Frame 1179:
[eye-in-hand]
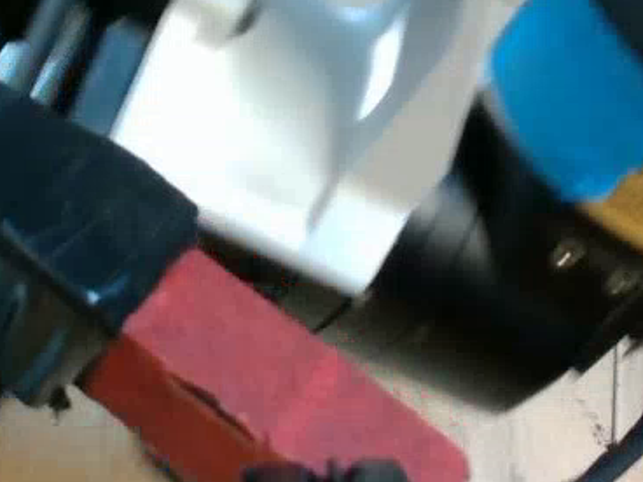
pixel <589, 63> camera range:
0.18m
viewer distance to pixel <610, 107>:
0.18m
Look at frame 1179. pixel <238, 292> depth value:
0.13m
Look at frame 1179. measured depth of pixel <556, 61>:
0.19m
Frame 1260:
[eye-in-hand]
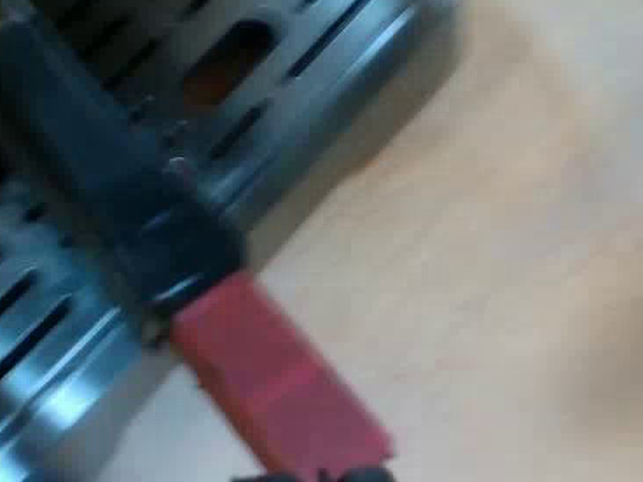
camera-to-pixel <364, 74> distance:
0.41m
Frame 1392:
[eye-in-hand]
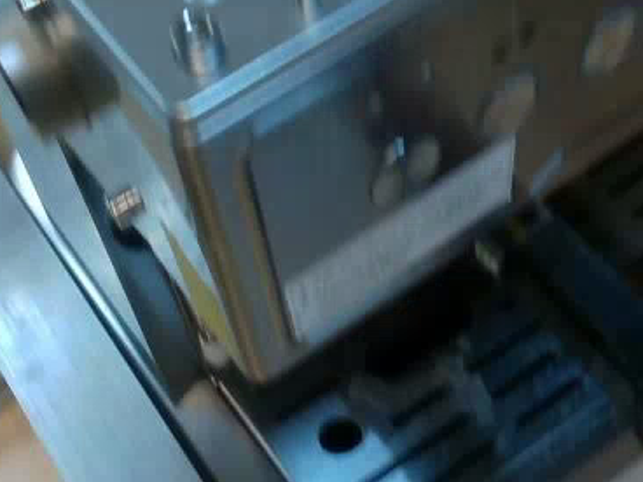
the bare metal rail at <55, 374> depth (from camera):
0.48m
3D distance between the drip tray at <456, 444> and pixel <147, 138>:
0.26m
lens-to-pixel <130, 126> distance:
0.23m
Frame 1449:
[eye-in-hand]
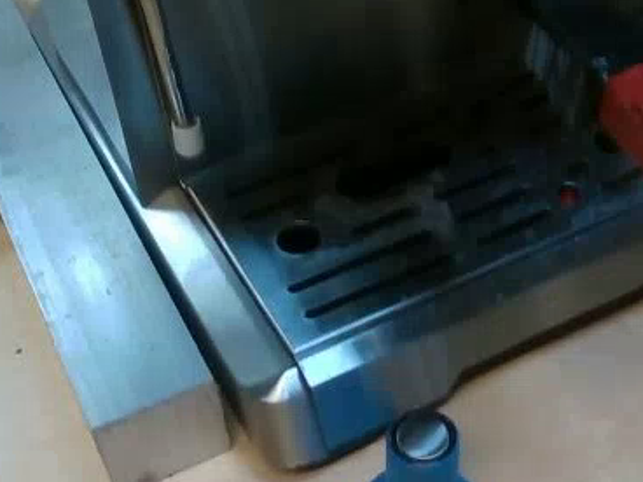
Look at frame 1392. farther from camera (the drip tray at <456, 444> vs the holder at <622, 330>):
the drip tray
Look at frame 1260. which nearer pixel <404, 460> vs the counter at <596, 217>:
pixel <404, 460>
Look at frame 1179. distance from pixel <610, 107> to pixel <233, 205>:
0.07m
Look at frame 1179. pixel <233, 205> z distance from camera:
0.18m
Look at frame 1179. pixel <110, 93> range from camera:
0.18m
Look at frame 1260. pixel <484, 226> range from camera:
0.45m
